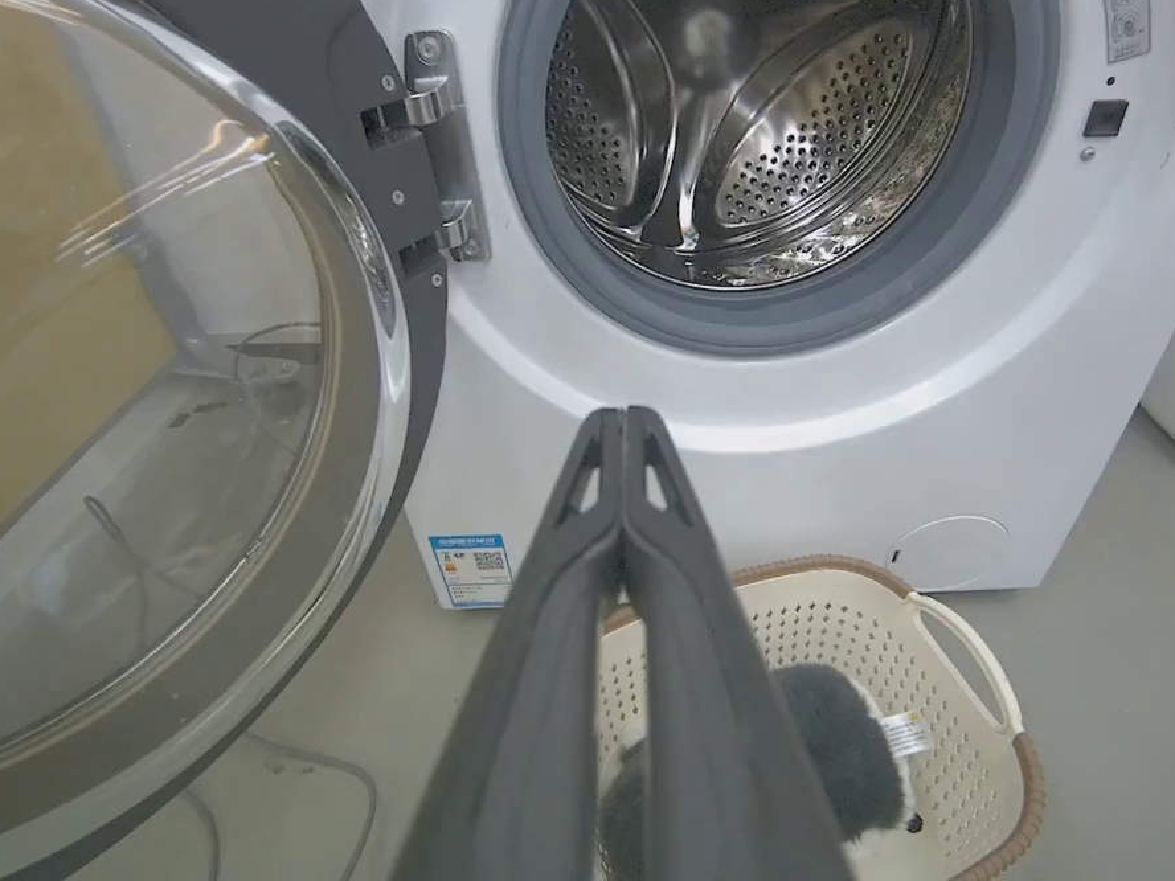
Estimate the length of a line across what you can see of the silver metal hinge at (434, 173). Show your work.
Physical span ≈ 12.7 cm
Endpoints: (410, 34), (449, 258)
Apparent span = √((449 − 410)² + (258 − 34)²) = 227 px
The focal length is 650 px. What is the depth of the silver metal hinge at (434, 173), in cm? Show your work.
Distance = focal length × physical span / apparent span = 650 × 12.7 / 227 = 36.4 cm
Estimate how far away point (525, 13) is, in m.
0.352
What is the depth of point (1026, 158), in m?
0.395
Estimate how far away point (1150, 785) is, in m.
0.502
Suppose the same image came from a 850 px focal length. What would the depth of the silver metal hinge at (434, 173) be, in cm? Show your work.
Distance = focal length × physical span / apparent span = 850 × 12.7 / 227 = 47.6 cm
